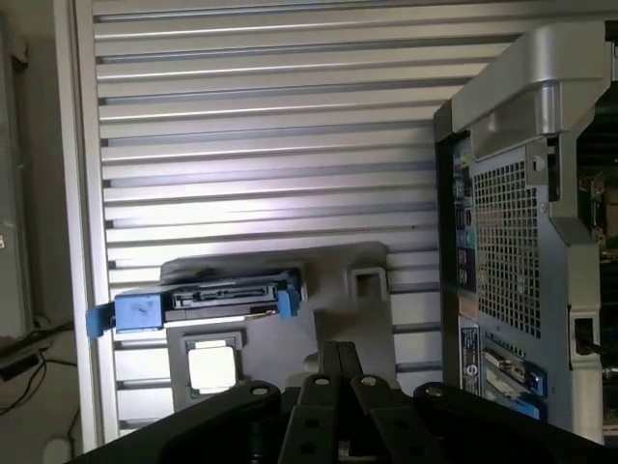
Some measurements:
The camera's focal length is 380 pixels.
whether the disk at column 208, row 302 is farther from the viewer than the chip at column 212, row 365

No.

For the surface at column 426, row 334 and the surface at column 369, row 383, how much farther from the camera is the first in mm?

About 263 millimetres.

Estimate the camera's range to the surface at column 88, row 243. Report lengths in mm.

About 374 millimetres.

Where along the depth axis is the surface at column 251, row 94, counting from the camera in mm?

About 366 millimetres.

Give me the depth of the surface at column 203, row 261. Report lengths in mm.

About 364 millimetres.

